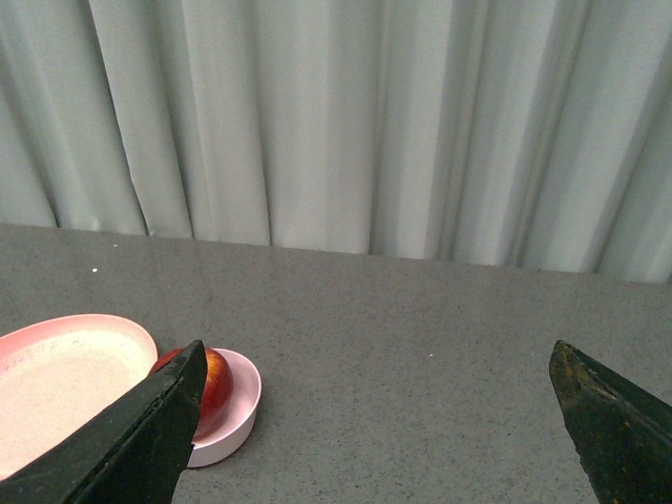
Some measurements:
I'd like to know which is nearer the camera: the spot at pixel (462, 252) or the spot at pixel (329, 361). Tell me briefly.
It looks like the spot at pixel (329, 361) is nearer.

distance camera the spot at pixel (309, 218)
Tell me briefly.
Its depth is about 70.8 centimeters.

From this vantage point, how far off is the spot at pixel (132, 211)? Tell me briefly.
Close to 74.4 centimeters.

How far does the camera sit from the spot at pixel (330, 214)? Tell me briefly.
Roughly 69.1 centimeters from the viewpoint.

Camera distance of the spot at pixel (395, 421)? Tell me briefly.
Roughly 42.4 centimeters from the viewpoint.

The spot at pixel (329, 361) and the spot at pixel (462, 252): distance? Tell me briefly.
Somewhere around 36.3 centimeters.

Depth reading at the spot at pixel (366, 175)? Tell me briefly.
That's 66.0 centimeters.

